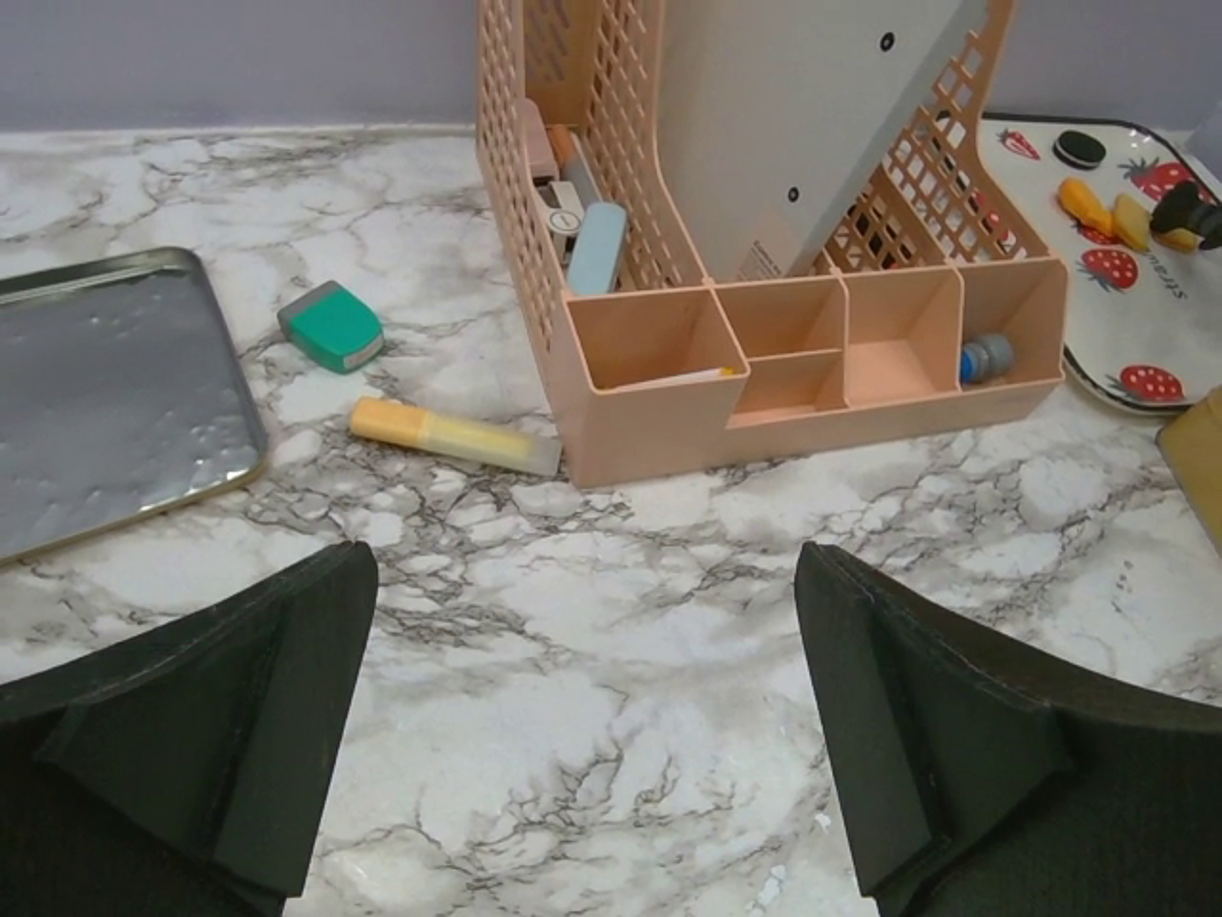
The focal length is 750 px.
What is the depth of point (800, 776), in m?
0.360
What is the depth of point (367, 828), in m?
0.320
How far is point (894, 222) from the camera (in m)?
0.539
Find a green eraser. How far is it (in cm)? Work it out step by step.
Location: (329, 323)
Opposite edges: (307, 352), (359, 300)
Span in the image = sqrt((359 - 307)^2 + (352 - 300)^2) = 74 px
Physical span ≈ 4.4 cm
Depth = focal length * physical span / span in the image = 750 * 4.4 / 74 = 44.6 cm
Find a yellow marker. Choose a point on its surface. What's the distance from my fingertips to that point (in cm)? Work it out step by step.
Where the fingertips would meet: at (583, 563), depth ≈ 14.9 cm
Yellow marker: at (388, 421), depth ≈ 41.4 cm
Forward = object depth - fingertip depth = 41.4 - 14.9 = 26.5 cm
Right of the fingertips ≈ -12.0 cm
Down from the fingertips ≈ -4.5 cm
Total distance = sqrt(forward^2 + right^2 + down^2) = sqrt(26.5^2 + (-12.0)^2 + (-4.5)^2) = 29.4 cm
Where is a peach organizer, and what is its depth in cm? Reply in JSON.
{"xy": [842, 354], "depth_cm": 43.1}
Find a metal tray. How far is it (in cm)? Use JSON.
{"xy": [128, 415], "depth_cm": 40.8}
